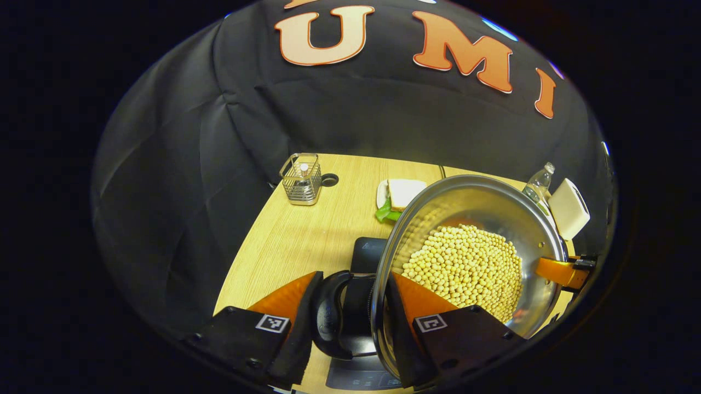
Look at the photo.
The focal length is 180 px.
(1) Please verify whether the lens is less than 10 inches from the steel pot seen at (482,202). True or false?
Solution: true
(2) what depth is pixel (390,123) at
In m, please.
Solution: 0.478 metres
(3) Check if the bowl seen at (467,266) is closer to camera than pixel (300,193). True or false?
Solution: true
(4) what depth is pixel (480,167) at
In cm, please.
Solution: 52.6 centimetres
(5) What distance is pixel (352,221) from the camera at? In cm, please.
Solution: 41.2 centimetres
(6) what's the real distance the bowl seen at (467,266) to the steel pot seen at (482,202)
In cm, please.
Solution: 9.8 centimetres
